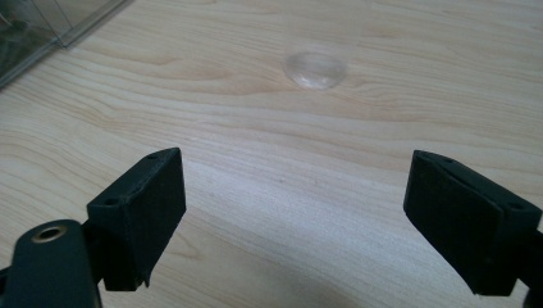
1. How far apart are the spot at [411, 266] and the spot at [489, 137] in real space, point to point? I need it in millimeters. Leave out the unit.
109
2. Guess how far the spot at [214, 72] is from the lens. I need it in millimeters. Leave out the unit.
220
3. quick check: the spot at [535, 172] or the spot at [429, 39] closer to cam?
spot at [535, 172]
